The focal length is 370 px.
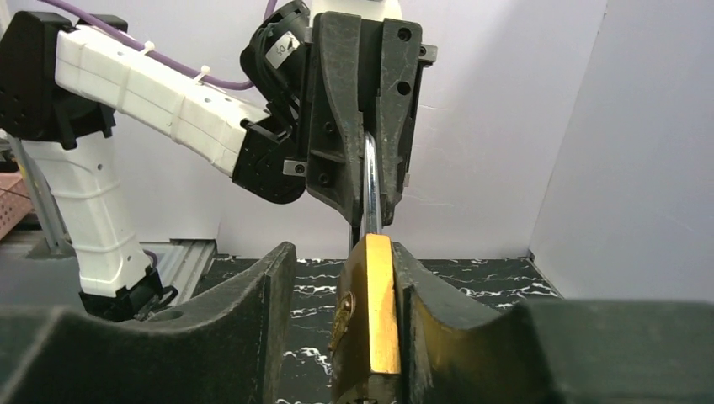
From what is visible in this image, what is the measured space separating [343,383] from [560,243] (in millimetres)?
800

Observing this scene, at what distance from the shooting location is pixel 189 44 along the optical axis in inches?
24.24

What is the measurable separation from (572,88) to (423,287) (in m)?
0.79

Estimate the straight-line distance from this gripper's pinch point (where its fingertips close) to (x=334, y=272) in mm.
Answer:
613

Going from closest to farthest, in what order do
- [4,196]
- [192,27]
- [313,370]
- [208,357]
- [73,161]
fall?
[208,357] < [73,161] < [313,370] < [192,27] < [4,196]

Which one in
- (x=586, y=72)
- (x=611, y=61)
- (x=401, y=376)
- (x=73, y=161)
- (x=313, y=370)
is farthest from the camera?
(x=586, y=72)

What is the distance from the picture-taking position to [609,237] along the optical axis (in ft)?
2.16

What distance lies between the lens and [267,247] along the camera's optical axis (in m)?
0.83

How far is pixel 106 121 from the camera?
1.298 feet

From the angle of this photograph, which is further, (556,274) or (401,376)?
(556,274)

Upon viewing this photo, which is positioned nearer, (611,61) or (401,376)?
(401,376)

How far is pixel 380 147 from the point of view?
0.546 feet

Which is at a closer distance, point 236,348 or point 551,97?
point 236,348

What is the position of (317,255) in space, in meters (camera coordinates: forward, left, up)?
(0.800, 0.087, -0.109)

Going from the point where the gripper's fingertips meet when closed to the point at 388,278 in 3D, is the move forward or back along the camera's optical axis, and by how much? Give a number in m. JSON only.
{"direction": "back", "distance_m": 0.037}

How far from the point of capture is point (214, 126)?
1.028 feet

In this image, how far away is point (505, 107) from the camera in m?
0.73

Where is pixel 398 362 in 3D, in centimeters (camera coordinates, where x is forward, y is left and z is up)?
(9.6, -1.1, -4.1)

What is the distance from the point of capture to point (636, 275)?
1.962ft

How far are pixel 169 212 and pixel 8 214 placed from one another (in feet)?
1.11

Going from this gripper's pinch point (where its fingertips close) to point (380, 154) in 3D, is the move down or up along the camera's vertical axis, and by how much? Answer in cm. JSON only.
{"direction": "up", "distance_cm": 4.1}

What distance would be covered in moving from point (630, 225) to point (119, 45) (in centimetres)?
75.9

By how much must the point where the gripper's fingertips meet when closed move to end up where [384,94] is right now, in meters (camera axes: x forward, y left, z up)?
(0.036, -0.021, 0.074)

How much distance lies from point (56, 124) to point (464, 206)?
0.72 meters

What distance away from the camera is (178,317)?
7.1cm

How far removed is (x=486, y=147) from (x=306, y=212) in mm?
406

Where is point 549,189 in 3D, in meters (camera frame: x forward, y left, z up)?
(0.819, -0.432, 0.036)
